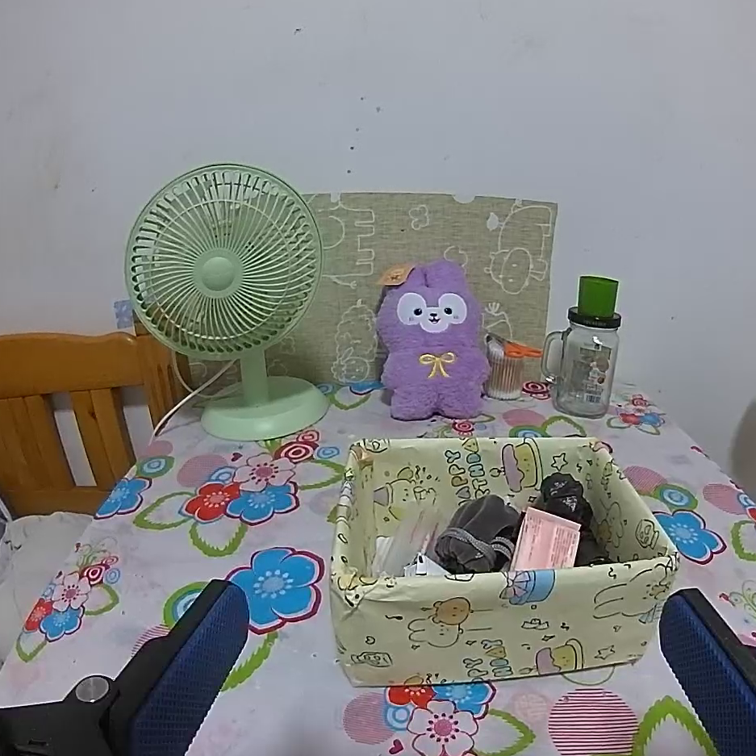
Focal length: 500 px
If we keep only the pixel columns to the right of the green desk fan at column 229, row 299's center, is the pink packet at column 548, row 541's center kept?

yes

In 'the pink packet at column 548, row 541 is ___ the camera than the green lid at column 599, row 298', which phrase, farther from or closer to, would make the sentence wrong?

farther from

